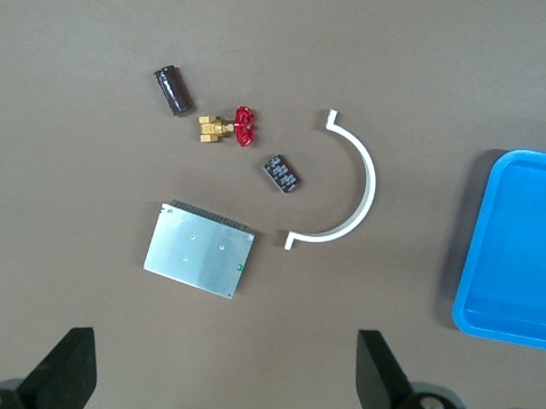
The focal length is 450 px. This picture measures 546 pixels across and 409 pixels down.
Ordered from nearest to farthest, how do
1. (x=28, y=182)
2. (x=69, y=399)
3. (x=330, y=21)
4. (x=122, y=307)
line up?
(x=69, y=399) < (x=330, y=21) < (x=28, y=182) < (x=122, y=307)

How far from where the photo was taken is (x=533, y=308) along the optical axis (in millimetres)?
654

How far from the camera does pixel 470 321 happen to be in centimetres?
63.3

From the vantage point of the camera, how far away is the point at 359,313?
659mm

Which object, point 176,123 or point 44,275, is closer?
point 176,123

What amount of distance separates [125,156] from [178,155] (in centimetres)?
7.5

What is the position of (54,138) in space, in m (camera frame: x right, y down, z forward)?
(-0.306, -0.093, 0.604)

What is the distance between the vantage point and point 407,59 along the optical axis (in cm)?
58.2

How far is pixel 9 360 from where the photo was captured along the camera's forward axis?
67.7 cm

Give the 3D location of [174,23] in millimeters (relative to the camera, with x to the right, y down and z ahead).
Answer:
(-130, -240, 572)

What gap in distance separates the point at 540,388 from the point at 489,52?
496 millimetres

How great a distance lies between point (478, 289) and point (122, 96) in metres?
0.569

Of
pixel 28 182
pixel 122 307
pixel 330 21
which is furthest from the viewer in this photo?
pixel 122 307

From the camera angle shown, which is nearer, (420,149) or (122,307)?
(420,149)

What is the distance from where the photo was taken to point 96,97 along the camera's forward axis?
59.3 cm

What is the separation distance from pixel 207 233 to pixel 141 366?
0.250 meters

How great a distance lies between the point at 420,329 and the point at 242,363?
0.876 ft

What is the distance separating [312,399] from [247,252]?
265 mm

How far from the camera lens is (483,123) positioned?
600 mm

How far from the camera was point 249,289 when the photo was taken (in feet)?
2.136

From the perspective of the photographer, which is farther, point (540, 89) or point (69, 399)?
point (540, 89)

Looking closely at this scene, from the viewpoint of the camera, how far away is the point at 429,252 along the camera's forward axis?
0.639 meters

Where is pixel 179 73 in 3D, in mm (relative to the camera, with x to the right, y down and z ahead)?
(-126, -176, 586)
